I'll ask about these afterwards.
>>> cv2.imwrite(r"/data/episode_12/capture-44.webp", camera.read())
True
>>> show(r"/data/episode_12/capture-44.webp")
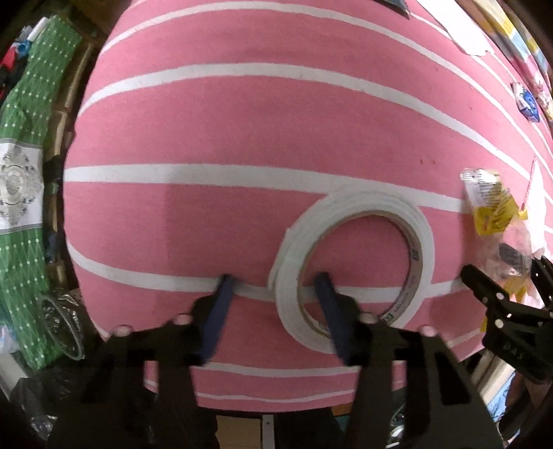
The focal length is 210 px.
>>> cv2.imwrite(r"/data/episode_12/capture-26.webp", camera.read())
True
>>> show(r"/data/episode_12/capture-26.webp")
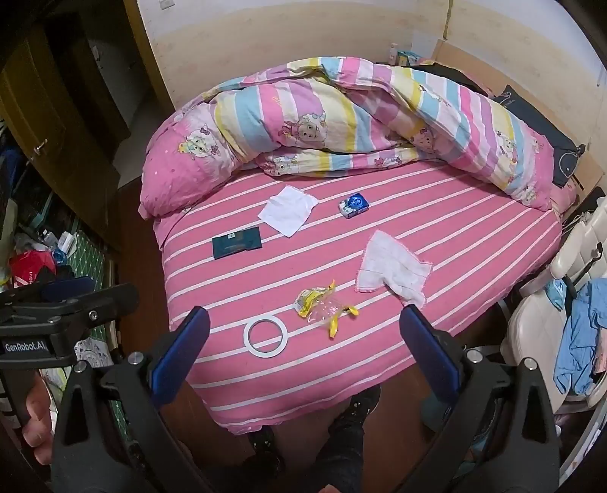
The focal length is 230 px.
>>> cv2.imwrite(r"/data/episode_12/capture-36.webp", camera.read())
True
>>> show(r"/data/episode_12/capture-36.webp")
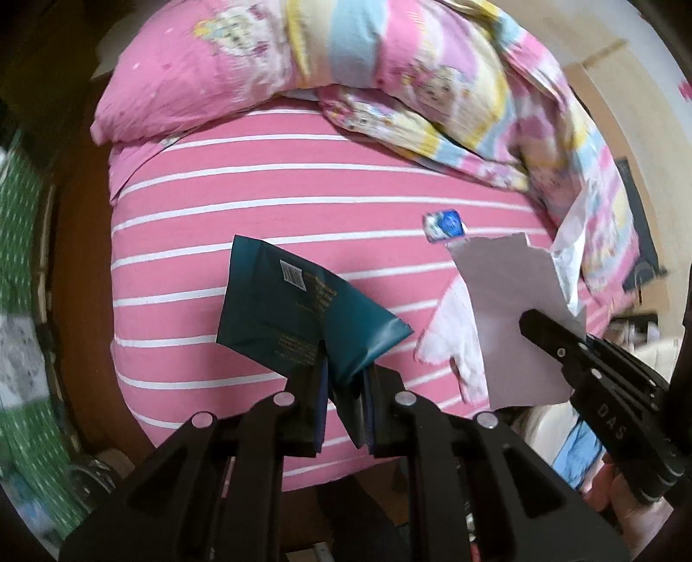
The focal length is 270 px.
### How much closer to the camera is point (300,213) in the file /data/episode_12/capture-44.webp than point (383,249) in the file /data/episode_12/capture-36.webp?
33.3 centimetres.

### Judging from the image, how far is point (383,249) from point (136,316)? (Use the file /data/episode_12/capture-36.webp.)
41.8 centimetres.

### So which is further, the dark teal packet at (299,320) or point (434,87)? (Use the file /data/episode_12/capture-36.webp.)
Point (434,87).

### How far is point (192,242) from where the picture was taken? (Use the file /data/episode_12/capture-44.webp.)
10.9 centimetres.

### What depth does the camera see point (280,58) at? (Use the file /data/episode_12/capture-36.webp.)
29.5 centimetres.

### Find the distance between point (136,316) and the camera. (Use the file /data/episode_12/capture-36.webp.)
31.3 centimetres.

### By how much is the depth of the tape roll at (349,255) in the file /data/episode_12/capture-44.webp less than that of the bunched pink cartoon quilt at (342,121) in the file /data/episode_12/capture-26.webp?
49.0 centimetres.

